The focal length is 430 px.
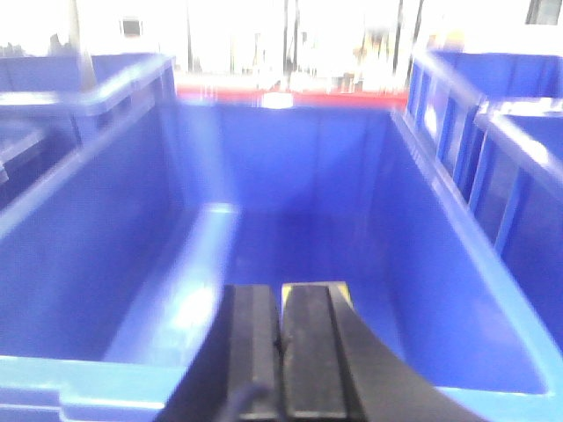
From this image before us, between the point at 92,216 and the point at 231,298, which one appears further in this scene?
the point at 92,216

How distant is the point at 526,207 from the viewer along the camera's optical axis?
45.1 cm

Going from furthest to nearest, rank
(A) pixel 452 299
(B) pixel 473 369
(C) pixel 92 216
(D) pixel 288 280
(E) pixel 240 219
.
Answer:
(E) pixel 240 219 → (D) pixel 288 280 → (C) pixel 92 216 → (A) pixel 452 299 → (B) pixel 473 369

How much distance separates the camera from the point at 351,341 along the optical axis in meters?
0.09

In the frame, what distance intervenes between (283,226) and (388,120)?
208 mm

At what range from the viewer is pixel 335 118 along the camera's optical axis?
605mm

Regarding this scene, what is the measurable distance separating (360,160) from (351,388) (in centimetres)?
56.8

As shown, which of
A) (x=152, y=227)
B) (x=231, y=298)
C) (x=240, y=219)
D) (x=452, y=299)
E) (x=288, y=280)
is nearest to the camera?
(x=231, y=298)

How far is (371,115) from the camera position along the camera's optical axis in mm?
601

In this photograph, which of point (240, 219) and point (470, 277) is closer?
point (470, 277)

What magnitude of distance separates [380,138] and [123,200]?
1.145 feet

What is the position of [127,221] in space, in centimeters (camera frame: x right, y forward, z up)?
(-17.8, 51.0, -2.8)

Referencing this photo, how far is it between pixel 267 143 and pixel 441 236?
325 mm

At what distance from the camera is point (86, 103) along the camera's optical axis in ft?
1.65

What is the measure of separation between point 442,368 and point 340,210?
13.54 inches

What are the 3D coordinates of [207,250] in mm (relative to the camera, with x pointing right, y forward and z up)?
(-98, 578, -71)

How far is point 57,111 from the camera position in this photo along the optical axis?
0.50 m

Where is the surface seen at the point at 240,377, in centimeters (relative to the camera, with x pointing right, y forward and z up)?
(-0.7, 7.9, -3.2)

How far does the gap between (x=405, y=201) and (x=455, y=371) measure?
0.20 meters

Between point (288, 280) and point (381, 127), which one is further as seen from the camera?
point (381, 127)

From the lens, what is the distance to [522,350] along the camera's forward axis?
225 mm

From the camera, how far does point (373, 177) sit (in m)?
0.64

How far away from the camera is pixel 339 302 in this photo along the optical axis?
4.10 inches
